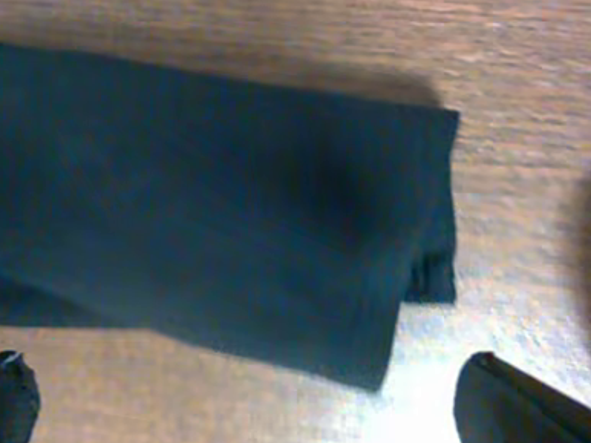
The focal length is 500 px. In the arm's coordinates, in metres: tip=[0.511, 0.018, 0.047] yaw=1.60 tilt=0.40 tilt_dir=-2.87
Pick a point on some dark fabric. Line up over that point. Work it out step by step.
Dark fabric: pixel (212, 209)
Spot straight below the gripper: (259, 318)
Gap right in the picture ≈ -0.013 m
Gap up in the picture ≈ 0.030 m
Picture right, in the arm's axes = (cos(yaw), sin(yaw)) = (cos(1.60), sin(1.60)) = (-0.029, 1.000)
Picture up, in the arm's axes = (-sin(yaw), cos(yaw)) = (-1.000, -0.029)
Move = gap right × picture right + gap up × picture up = -0.013 × (-0.029, 1.000) + 0.030 × (-1.000, -0.029) = (-0.030, -0.014) m
Goal = tip + move = (0.511, 0.018) + (-0.030, -0.014) = (0.481, 0.004) m
Distance to move = √((-0.030)² + (-0.014)²) = 0.033 m
Already lined up (within 0.02 m)? 0.033 ≥ 0.02, so no
